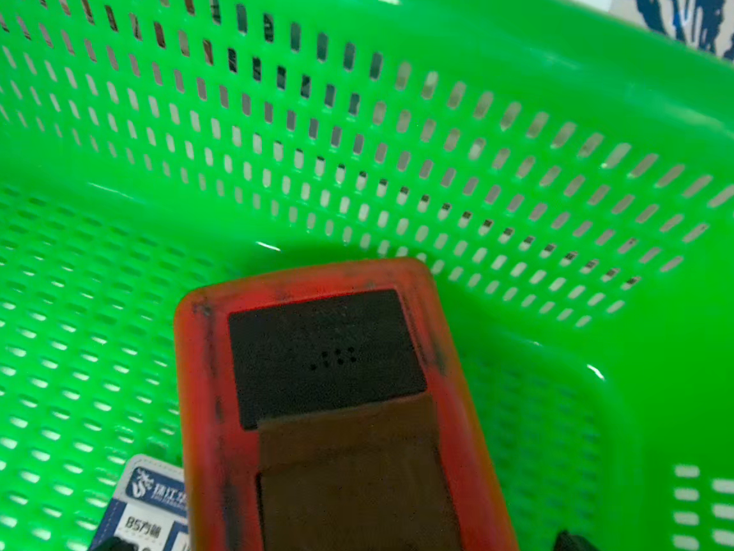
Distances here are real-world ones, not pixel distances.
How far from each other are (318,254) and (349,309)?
5.1cm

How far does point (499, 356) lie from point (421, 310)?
2.32 inches

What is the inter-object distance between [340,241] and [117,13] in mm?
95

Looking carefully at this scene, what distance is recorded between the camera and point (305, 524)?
0.332 feet

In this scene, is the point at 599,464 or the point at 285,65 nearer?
the point at 285,65

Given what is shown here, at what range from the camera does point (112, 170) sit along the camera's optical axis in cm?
16.5

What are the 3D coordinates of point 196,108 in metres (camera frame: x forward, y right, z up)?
(0.142, -0.056, 0.051)

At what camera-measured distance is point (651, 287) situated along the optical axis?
0.154 metres

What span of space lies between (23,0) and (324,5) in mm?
94

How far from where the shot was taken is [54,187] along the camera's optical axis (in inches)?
6.58

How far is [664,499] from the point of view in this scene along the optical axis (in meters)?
0.160

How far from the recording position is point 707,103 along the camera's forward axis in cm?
11.2

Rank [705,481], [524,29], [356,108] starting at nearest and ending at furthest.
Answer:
[524,29] → [356,108] → [705,481]

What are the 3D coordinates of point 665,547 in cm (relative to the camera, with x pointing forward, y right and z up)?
(15.3, 10.6, -9.0)

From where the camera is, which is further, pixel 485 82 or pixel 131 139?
pixel 131 139

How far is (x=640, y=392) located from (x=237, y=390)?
0.154 metres

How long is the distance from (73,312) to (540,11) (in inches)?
6.70

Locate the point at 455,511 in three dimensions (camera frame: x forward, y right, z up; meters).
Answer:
(0.109, 0.023, -0.057)

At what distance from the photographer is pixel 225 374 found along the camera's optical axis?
0.114 metres

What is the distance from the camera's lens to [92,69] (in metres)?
0.140

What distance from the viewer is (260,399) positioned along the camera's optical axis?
11.3 centimetres

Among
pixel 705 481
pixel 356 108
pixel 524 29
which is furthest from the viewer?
pixel 705 481

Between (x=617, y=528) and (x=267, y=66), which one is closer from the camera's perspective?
(x=267, y=66)
